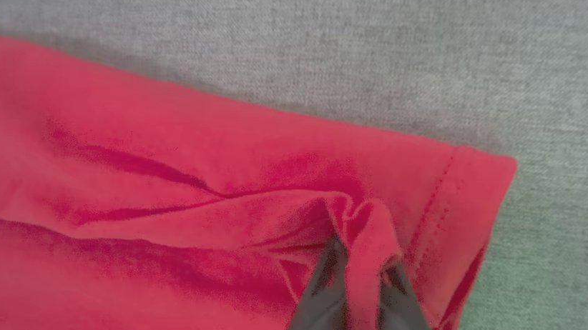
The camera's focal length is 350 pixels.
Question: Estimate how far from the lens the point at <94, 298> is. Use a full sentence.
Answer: The distance between the lens and the point at <94, 298> is 5.6 inches.

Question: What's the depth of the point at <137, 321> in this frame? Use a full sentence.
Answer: Relative to the camera, the point at <137, 321> sits at a depth of 5.5 inches.

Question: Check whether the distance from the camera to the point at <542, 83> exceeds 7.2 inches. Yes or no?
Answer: No

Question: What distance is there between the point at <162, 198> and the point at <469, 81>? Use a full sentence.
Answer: The vector from the point at <162, 198> to the point at <469, 81> has a length of 4.2 inches.

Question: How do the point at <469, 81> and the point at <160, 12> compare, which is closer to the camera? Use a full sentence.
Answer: Between the point at <469, 81> and the point at <160, 12>, the one closer to the camera is the point at <469, 81>.

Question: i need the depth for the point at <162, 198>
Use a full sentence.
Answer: From the lens, the point at <162, 198> is about 4.8 inches away.

